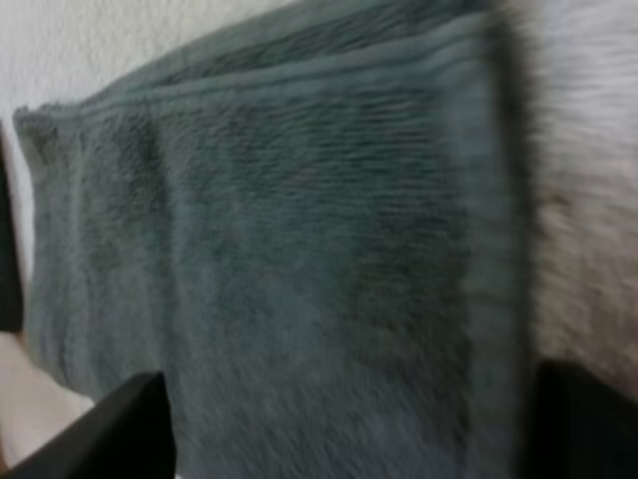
<question>Is the towel seen at (300,250) or is the spot at (563,128) the farther one from the camera?</question>
<answer>towel seen at (300,250)</answer>
<question>The spot at (112,142) closer than the spot at (397,360)?</question>
<answer>Nope.</answer>
<question>What's the distance to the spot at (409,146) from the camera position? Answer in cm.</question>
<answer>13</answer>
<question>Determine whether the spot at (215,72) or the spot at (492,291) is closer to the camera.</question>
<answer>spot at (492,291)</answer>
<question>Let me know whether the spot at (319,76) is farther from the camera than 20 centimetres.</question>
<answer>Nope.</answer>
<question>Estimate the real-world distance between the towel seen at (300,250) and the spot at (492,291). Answer in cm.</question>
<answer>4</answer>
